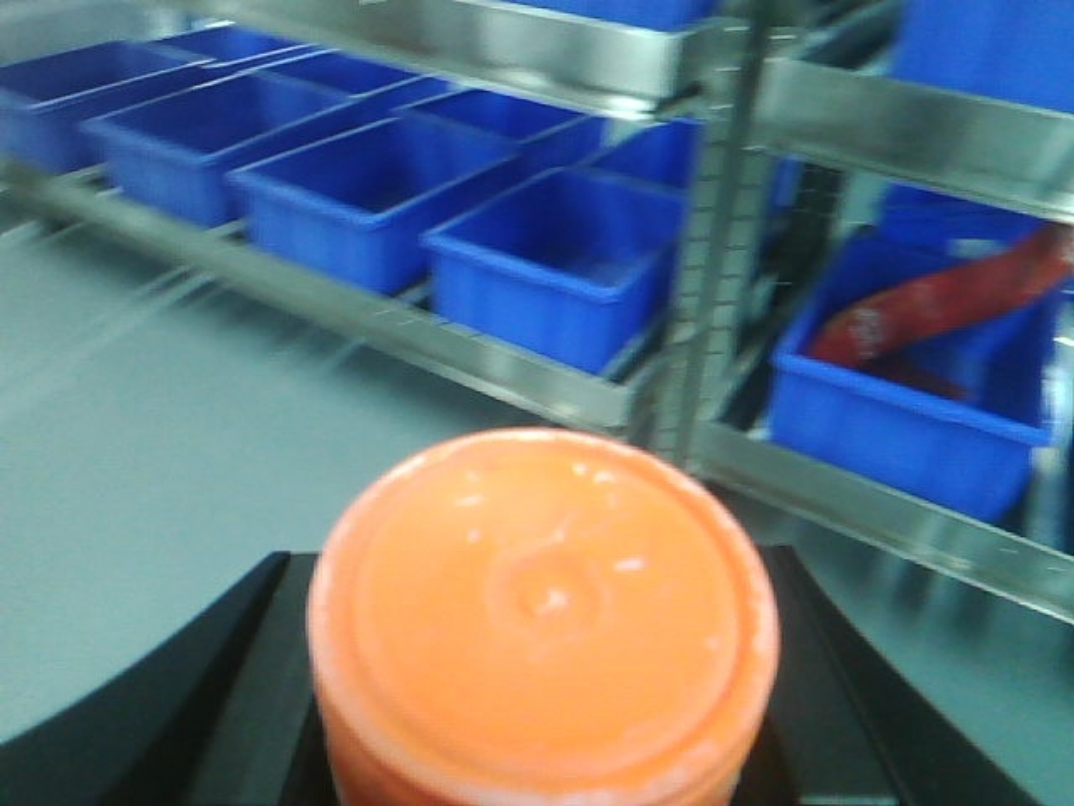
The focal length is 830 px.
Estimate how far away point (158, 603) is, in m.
1.47
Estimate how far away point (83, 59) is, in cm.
199.1
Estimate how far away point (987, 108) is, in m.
0.79
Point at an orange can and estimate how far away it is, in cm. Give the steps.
Location: (541, 607)
Opposite edges: (307, 617), (777, 617)
Size in the image = 777 - 307 = 470 px
True size ≈ 5.0 cm
Depth = focal length × true size / size in the image = 830 × 5.0 / 470 = 8.8 cm
